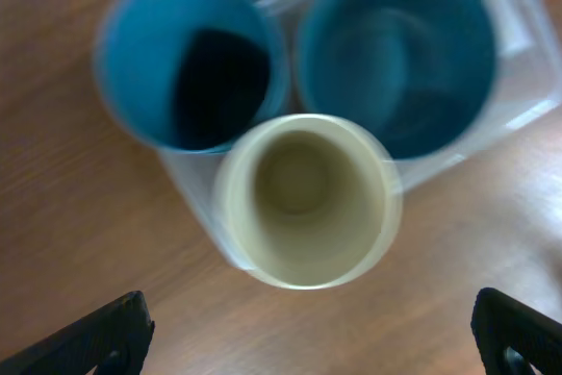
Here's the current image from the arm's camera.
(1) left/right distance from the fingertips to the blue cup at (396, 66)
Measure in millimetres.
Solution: right by 82 millimetres
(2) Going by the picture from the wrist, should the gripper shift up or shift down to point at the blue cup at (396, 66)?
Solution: up
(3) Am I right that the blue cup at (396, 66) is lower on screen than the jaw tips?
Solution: no
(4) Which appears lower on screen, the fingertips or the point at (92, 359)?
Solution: the point at (92, 359)
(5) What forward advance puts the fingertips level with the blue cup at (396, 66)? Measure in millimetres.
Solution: 293 millimetres
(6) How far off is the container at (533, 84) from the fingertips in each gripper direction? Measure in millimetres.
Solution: right by 242 millimetres / up by 12 millimetres / forward by 313 millimetres
